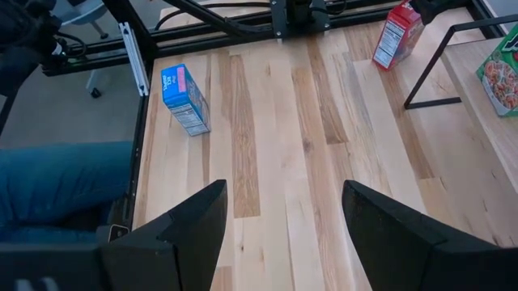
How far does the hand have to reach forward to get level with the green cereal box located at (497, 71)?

219 mm

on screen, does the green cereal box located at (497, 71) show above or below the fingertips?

above

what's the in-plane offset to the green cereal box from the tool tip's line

right by 262 mm, up by 33 mm

